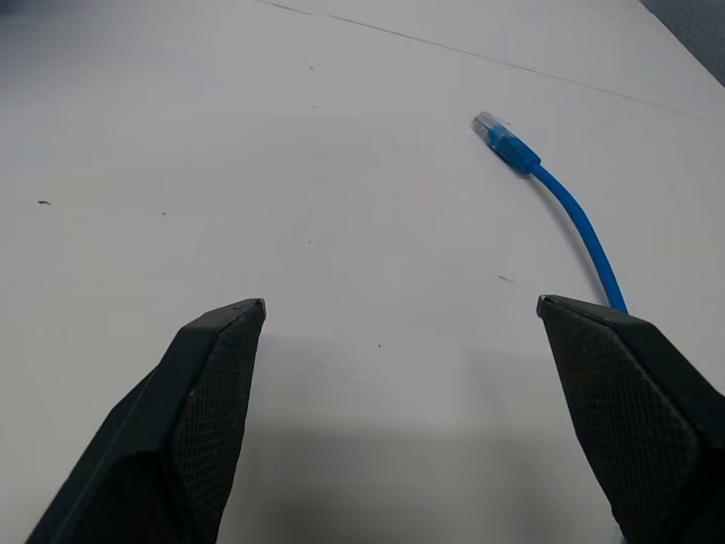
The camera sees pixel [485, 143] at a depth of 21 cm.
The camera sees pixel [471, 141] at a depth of 21 cm.
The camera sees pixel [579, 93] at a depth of 28 cm.
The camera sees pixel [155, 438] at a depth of 6 cm.
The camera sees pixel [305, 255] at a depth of 15 cm.
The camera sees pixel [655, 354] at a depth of 7 cm.
